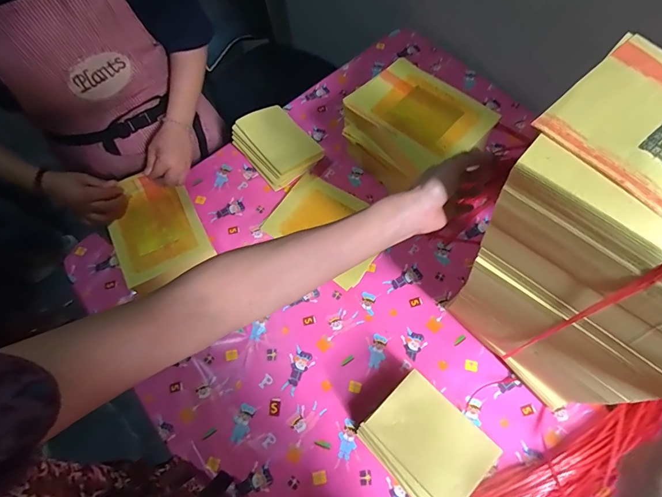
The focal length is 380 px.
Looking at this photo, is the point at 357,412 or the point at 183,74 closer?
the point at 357,412

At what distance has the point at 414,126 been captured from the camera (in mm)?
672

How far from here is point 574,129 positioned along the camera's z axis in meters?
0.282

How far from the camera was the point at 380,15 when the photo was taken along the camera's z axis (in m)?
1.631

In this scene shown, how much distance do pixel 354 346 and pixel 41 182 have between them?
0.633m

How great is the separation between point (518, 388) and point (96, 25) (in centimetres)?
92.8

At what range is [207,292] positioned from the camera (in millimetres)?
333

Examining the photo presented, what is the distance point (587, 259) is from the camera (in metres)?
0.315

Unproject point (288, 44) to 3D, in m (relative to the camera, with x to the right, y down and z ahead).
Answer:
(-0.166, -0.793, 1.478)

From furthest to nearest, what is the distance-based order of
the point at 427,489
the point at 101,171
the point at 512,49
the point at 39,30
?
the point at 512,49, the point at 101,171, the point at 39,30, the point at 427,489

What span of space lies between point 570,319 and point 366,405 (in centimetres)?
36.6

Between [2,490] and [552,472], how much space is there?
65.2 cm

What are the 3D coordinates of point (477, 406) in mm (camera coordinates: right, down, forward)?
(242, 261, 624)

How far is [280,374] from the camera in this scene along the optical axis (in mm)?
666

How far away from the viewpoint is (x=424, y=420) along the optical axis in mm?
551

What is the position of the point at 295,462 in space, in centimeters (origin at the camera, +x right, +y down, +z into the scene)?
(-5.7, 34.3, 60.9)

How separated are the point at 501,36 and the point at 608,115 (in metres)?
0.907

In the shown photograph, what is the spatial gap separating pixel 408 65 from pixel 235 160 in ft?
1.338

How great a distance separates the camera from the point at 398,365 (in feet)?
2.169

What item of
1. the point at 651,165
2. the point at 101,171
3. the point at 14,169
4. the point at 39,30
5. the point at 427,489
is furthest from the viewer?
the point at 101,171

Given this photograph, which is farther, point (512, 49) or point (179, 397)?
point (512, 49)

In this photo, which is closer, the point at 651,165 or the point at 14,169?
the point at 651,165

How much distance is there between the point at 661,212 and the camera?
0.254 metres
